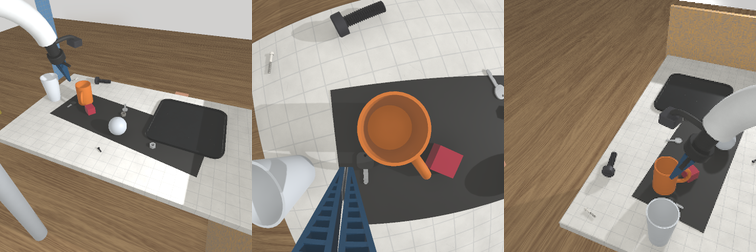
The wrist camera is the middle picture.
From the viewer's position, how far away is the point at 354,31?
0.806 feet

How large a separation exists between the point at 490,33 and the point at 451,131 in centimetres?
19.0

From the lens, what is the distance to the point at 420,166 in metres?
0.17

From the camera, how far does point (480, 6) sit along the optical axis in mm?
242

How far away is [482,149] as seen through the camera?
0.794 ft

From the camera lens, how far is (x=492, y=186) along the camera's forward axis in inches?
9.53

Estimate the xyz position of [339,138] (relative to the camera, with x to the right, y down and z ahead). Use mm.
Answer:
(-53, 18, 245)

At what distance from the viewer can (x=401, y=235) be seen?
0.808 feet

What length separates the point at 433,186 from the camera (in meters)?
0.24

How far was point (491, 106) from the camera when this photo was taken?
24.1 centimetres

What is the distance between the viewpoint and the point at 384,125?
0.24m

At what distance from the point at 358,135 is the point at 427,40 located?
0.19 m

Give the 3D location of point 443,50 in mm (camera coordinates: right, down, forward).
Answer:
(100, -112, 244)

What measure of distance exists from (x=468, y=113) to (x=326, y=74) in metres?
0.21

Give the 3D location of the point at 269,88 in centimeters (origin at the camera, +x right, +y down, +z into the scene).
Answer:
(-17.3, -6.1, 24.8)

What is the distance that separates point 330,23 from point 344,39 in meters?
0.04

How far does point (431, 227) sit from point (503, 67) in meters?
0.28
